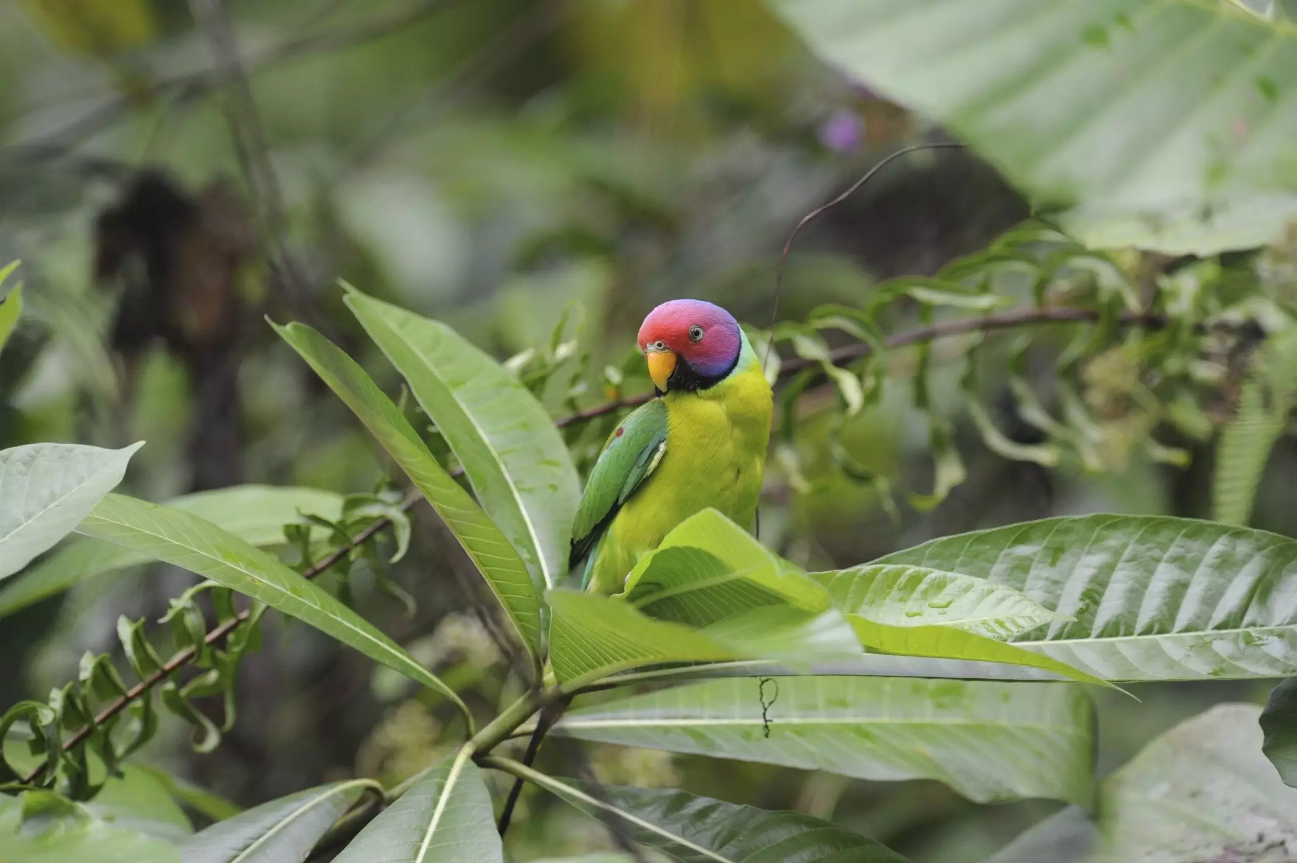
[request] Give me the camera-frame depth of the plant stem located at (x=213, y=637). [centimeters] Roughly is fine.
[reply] That's 50 cm.
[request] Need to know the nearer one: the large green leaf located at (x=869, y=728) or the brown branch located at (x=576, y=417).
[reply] It looks like the large green leaf is nearer.
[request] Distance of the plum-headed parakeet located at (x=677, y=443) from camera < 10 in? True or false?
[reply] False
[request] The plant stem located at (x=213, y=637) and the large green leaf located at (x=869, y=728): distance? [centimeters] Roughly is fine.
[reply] That's roughly 24 cm.
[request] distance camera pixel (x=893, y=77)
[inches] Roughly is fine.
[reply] The depth is 14 in.
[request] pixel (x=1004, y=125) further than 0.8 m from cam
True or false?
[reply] False
